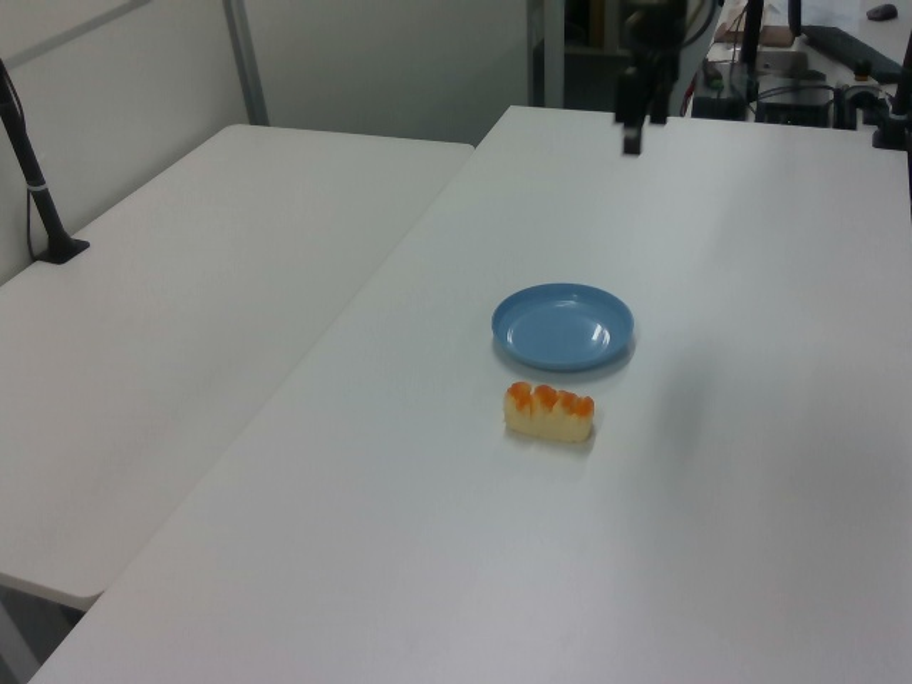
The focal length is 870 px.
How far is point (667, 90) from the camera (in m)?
1.033
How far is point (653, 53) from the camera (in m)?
0.949
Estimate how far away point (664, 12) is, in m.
0.914
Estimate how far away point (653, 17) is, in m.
0.918
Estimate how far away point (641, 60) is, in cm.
94.7
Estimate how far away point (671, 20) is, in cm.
92.2
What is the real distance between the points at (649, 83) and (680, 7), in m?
0.084
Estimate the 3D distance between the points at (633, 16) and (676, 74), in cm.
14.0
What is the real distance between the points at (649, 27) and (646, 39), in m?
0.012
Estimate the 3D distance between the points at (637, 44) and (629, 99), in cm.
5.8
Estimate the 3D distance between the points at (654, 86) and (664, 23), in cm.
6.9
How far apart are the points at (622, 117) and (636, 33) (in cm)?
8.8
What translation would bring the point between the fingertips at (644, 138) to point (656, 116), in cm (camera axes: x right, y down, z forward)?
1.9, -3.3, 2.4
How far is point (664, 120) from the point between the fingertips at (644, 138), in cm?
4.5
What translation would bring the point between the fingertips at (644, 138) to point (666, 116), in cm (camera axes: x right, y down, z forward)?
3.0, -3.2, 1.8
